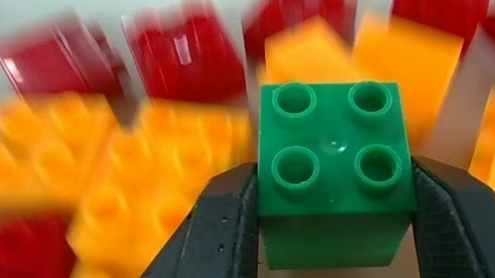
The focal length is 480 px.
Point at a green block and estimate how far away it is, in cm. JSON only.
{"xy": [333, 167], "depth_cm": 9.1}
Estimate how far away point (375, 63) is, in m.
0.14
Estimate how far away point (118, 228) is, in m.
0.10
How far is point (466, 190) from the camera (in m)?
0.07
